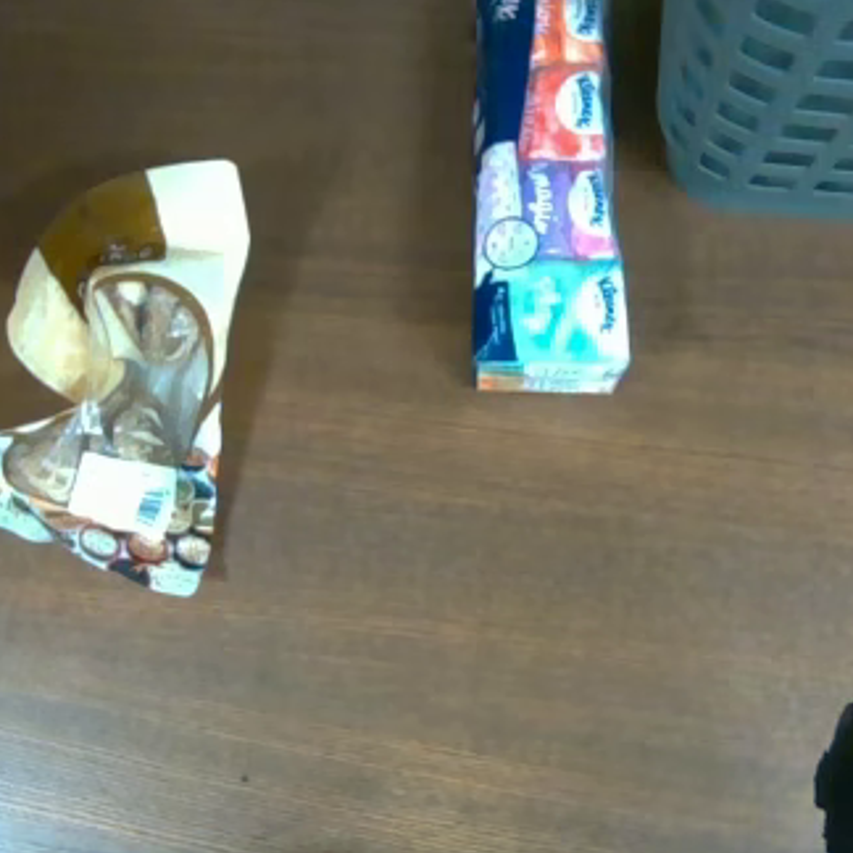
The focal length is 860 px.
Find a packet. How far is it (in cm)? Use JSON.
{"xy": [90, 480], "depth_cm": 41.6}
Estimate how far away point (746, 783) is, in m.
0.399
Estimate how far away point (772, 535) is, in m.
0.425
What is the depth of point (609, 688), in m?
0.414
